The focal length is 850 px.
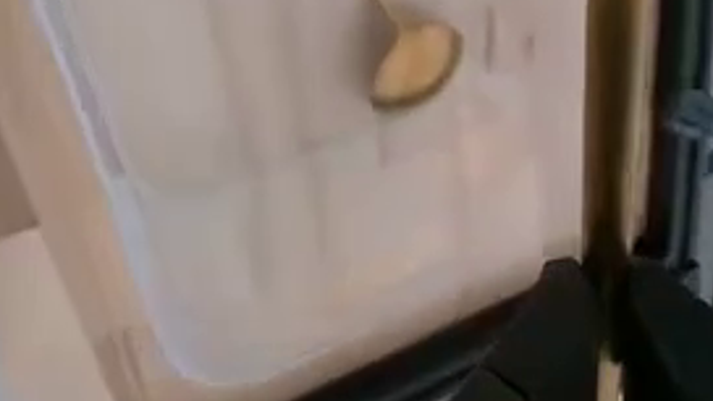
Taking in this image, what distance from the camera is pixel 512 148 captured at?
34.9cm

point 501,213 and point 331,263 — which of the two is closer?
point 331,263

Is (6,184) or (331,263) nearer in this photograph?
(6,184)

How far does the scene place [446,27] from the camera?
0.29 meters

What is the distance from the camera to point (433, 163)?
33.5 cm

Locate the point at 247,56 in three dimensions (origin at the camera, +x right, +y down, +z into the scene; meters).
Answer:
(-0.033, -0.046, 0.282)

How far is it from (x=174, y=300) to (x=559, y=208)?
0.17 meters

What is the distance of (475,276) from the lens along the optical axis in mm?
375

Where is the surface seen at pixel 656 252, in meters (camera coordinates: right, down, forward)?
(0.147, 0.027, 0.403)

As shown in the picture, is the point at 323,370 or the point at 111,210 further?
the point at 323,370

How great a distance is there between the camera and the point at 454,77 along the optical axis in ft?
1.05

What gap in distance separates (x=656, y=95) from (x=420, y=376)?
159mm

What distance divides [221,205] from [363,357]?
0.10 metres

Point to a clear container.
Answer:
(229,221)

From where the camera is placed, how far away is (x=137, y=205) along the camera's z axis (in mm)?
294

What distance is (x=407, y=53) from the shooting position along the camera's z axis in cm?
29.0

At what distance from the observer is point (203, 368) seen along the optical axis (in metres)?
0.34
